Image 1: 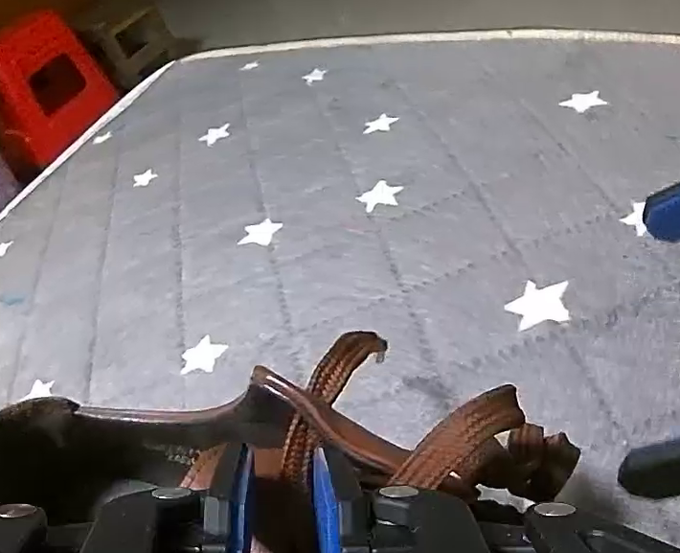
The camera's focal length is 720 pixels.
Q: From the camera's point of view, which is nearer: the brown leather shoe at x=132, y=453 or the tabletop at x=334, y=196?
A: The brown leather shoe
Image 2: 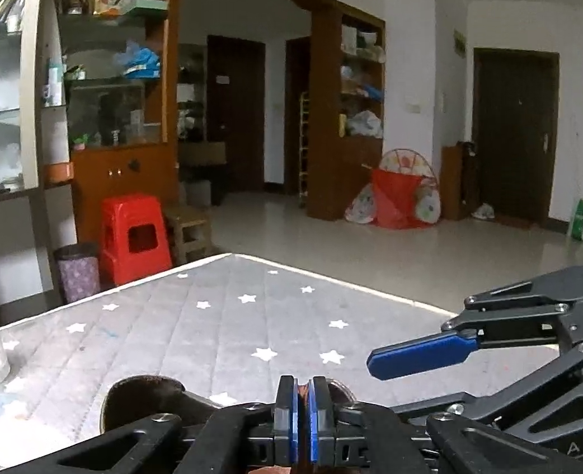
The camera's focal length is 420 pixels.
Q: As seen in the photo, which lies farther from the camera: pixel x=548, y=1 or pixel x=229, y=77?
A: Pixel x=229, y=77
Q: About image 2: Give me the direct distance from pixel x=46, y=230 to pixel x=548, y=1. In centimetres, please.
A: 500.9 cm
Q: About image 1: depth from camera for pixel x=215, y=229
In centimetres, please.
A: 42.2 cm
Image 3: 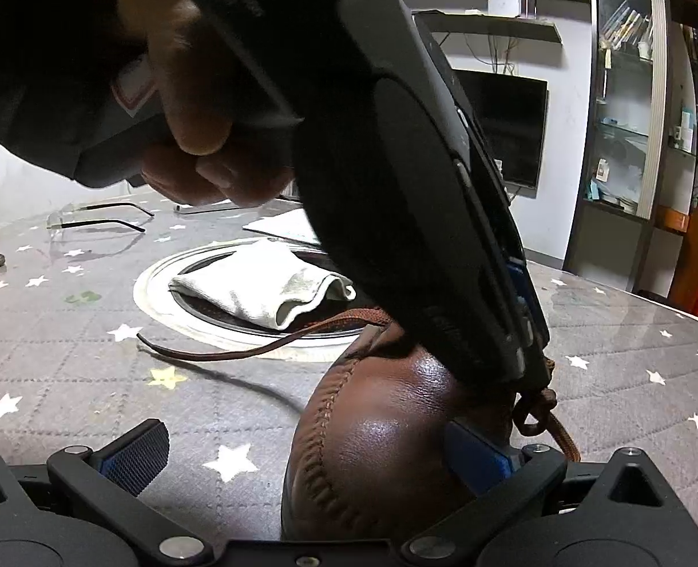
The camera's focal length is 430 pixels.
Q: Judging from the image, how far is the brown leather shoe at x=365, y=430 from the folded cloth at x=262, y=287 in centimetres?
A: 24.7 cm
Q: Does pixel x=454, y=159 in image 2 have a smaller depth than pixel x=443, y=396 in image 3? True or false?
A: False
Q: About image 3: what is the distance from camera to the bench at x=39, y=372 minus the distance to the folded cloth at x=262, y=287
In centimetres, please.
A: -15.5 cm
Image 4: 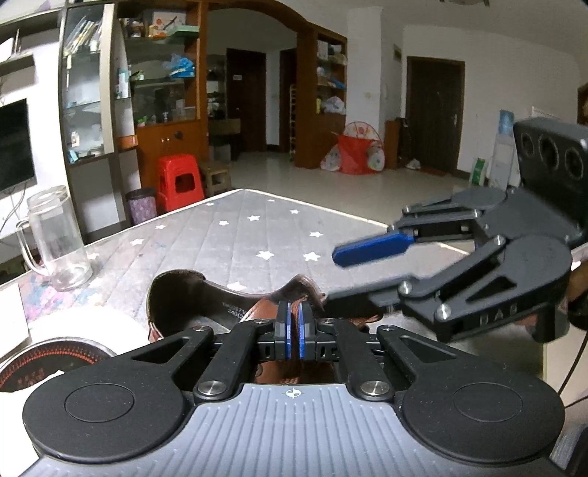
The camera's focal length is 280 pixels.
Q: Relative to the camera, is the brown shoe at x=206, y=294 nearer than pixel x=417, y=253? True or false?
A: True
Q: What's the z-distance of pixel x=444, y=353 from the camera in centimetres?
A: 7.3 cm
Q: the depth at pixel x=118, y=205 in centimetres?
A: 196.1 cm
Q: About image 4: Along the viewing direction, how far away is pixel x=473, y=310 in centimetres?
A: 10.1 cm
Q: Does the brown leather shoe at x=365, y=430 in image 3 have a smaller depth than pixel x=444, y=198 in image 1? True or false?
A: True
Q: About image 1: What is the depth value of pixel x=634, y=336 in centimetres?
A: 26.3 cm
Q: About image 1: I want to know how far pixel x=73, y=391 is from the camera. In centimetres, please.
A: 35.6 cm
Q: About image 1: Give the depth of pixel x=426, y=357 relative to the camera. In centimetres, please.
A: 29.3 cm
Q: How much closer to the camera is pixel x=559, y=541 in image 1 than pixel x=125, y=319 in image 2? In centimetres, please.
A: 40.9 cm
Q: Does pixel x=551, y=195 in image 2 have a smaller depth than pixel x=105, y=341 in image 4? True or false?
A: False
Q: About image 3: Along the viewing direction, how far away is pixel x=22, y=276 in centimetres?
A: 38.2 cm
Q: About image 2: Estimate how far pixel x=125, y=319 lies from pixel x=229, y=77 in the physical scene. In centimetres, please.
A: 512.5 cm
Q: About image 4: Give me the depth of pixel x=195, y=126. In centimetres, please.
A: 242.3 cm
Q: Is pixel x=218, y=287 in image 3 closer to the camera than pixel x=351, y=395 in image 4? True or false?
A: False
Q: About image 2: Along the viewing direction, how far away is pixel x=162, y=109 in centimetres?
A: 262.7 cm
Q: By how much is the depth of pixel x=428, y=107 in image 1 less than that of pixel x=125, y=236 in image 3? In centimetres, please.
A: 10.0 cm
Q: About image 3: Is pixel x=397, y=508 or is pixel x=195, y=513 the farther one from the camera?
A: Pixel x=195, y=513
